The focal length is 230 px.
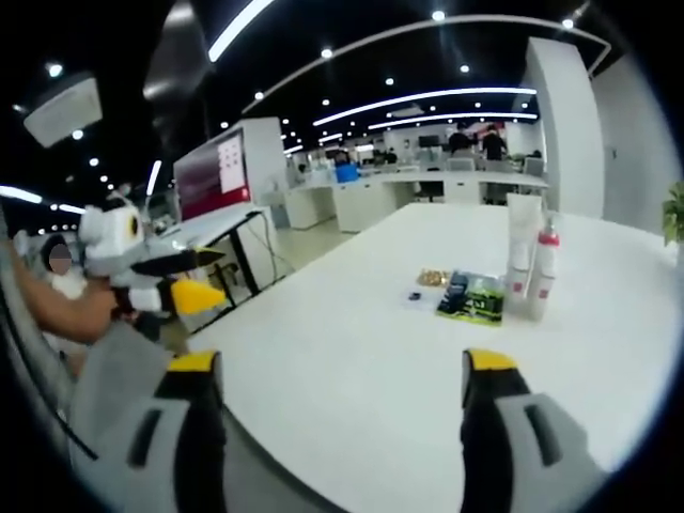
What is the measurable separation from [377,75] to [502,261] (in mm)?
4267

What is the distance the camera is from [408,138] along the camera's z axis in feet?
15.764

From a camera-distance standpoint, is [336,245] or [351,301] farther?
[336,245]

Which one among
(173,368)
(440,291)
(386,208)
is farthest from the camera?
(386,208)

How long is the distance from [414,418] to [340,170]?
3144mm

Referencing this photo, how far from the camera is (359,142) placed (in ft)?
15.856

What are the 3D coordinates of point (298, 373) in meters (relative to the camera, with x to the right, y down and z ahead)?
(-0.060, 0.164, 0.274)

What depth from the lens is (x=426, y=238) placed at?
0.666m

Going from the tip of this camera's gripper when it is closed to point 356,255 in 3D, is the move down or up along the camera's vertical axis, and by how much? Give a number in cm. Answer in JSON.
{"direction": "up", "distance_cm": 5.2}

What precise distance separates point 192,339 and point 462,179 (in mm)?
2510

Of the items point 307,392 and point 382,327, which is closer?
point 307,392

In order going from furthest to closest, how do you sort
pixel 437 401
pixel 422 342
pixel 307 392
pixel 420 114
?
pixel 420 114, pixel 422 342, pixel 307 392, pixel 437 401

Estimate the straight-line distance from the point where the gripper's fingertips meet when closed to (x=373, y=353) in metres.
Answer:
0.188

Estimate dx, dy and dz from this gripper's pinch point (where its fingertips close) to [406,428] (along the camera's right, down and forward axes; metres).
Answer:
(0.056, 0.126, 0.048)

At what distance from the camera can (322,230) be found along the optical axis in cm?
358.0

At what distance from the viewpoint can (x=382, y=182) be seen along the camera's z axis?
2632 mm

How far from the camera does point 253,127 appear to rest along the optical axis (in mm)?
3855

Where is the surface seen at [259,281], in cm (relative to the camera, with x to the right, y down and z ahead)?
(-77.5, 24.9, 197.6)

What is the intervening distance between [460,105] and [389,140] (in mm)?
2095

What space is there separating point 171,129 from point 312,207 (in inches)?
128.04

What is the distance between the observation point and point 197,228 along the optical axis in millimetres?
486

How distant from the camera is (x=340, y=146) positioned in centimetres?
498.2

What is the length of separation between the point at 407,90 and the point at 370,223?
335.1 cm

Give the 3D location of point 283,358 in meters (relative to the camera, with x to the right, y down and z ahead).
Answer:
(-0.089, 0.157, 0.306)

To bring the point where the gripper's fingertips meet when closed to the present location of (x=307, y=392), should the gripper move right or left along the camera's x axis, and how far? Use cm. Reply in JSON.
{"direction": "left", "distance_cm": 5.6}

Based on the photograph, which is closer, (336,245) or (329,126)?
(336,245)

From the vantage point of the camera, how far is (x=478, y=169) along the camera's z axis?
9.035ft
